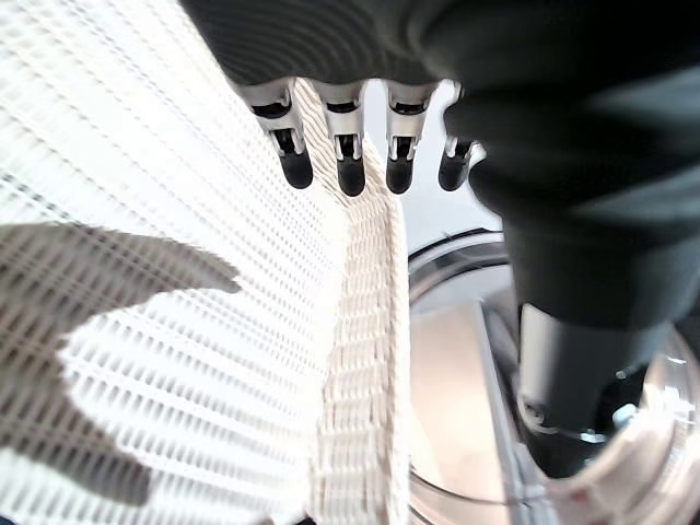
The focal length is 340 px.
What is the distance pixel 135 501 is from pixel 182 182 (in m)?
0.17

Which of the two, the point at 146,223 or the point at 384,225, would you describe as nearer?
the point at 146,223

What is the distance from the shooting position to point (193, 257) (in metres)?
0.20

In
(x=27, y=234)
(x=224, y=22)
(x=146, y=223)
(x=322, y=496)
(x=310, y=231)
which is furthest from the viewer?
(x=310, y=231)

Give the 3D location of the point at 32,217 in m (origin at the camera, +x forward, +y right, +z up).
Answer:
(0.138, -0.133, 0.027)

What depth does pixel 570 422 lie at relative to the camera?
8.0 centimetres

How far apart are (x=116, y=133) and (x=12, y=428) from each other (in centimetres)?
14.1

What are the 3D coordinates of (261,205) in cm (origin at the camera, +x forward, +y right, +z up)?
(26.3, -7.4, 6.0)

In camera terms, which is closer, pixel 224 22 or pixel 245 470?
pixel 224 22

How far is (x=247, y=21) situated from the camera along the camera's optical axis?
64mm

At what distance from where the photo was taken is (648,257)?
5.1cm

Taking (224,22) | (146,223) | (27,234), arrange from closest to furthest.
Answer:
(224,22), (27,234), (146,223)

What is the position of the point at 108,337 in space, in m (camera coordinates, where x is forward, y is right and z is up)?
(0.153, -0.112, -0.025)

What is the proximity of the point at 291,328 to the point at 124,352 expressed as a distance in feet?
0.38

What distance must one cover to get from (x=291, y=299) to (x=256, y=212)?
71mm

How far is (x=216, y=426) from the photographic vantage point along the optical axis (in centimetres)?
18.7

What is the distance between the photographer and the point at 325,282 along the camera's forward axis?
1.017 ft

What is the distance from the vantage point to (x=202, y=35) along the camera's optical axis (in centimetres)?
7.0

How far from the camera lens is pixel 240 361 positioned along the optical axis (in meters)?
0.21

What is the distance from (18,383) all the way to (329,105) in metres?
0.15

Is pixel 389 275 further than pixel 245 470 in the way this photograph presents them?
Yes

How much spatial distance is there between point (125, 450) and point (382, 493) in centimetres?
14.9

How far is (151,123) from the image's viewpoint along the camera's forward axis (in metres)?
0.20
